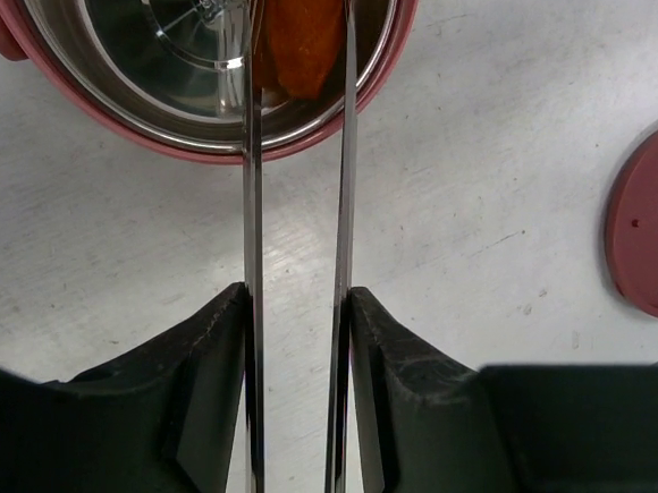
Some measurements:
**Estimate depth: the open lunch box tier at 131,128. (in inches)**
About 6.0 inches.

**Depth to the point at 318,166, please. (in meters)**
0.237 meters, roughly.

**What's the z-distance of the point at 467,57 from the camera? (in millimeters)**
Depth: 248 millimeters.

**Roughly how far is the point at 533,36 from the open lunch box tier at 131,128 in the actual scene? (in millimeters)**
About 228 millimeters apart.

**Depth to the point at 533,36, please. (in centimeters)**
It's roughly 25.7 centimeters from the lens.

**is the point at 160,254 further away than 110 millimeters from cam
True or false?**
true

